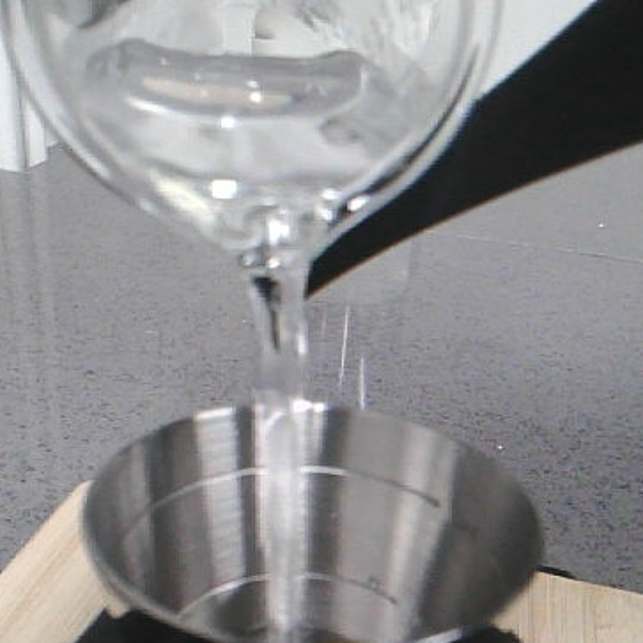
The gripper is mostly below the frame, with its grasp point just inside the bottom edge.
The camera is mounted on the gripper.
Lining my fingers up with the black handle at pixel x=636, y=71 takes a sideways move of 4 centimetres to the right.
